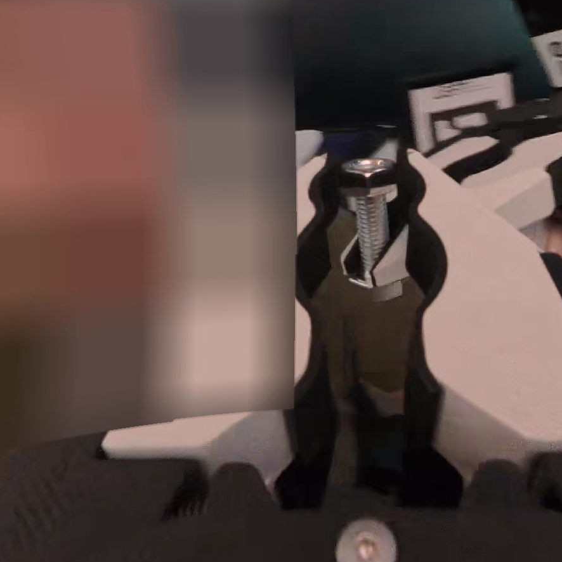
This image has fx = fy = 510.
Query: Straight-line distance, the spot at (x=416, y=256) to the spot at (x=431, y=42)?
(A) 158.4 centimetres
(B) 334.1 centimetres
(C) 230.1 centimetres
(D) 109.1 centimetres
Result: (A)
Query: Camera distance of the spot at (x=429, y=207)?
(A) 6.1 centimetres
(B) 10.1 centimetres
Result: (B)
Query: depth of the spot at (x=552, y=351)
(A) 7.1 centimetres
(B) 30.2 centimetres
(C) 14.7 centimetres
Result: (A)
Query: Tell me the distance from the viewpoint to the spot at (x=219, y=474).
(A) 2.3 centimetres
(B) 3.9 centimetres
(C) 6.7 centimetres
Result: (C)
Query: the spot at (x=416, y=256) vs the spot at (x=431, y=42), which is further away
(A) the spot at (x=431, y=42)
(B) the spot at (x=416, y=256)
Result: (A)
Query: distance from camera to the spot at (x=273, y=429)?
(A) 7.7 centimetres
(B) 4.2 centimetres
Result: (A)
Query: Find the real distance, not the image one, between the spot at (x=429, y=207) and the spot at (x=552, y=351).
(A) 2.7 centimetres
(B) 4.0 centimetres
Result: (B)
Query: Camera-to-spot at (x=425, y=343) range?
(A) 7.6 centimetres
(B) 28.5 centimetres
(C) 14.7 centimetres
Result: (A)
